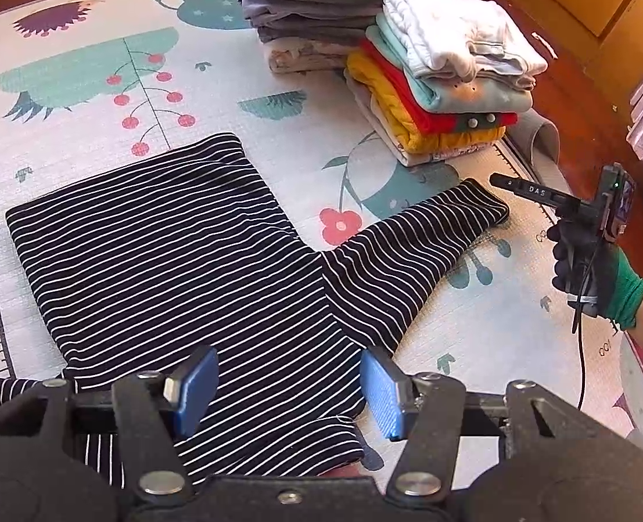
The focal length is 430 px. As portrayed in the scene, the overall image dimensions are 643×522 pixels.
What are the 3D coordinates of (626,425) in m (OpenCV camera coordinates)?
(0.462, 0.245, 0.495)

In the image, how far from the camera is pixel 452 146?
58.6 centimetres

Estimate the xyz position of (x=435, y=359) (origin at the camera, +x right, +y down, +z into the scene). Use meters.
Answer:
(0.131, 0.112, 0.474)

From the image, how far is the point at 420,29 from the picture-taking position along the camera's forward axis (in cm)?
45.6

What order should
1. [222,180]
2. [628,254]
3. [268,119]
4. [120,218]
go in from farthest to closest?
[628,254] → [268,119] → [222,180] → [120,218]

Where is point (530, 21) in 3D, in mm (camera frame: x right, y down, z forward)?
(671, -744, 1093)

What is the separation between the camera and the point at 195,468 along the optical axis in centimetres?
34.7

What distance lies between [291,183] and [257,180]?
0.05 metres

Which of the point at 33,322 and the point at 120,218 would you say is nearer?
the point at 33,322

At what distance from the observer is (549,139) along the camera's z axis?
0.69m

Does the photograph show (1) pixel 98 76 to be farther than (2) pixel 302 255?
Yes

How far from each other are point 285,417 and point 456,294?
0.26 meters

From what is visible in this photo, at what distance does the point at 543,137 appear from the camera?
698mm

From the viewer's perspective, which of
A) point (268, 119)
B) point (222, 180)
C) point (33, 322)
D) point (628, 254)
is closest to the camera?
point (33, 322)

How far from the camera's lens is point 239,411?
0.39 m

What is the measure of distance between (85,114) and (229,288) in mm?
337

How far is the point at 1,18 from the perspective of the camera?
1.901 ft

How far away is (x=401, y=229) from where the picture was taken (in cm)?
52.1

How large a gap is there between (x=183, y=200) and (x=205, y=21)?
0.41 m

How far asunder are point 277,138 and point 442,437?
0.54 meters

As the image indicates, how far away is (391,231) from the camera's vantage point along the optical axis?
0.52 m

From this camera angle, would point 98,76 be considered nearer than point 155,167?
No

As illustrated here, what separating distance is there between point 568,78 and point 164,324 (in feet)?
3.75
